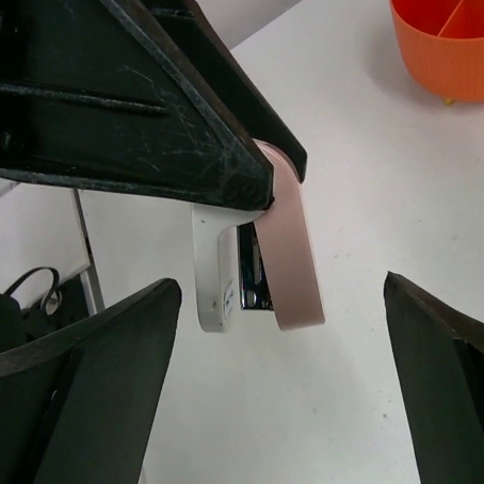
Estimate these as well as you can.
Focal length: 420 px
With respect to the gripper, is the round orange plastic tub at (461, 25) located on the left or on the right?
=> right
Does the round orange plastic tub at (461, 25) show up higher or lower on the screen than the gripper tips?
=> higher
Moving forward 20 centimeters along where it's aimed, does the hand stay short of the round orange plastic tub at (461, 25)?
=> yes
